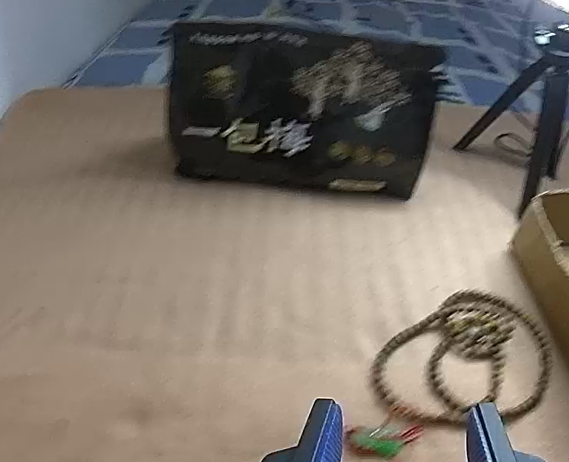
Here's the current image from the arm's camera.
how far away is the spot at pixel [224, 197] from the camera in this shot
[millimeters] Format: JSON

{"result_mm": 428}

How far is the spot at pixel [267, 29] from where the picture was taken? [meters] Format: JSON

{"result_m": 0.367}

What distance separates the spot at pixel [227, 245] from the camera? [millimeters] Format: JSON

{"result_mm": 383}

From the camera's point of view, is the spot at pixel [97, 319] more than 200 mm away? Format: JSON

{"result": true}

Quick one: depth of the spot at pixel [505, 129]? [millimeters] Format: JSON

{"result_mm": 562}

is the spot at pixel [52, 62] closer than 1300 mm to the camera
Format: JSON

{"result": true}

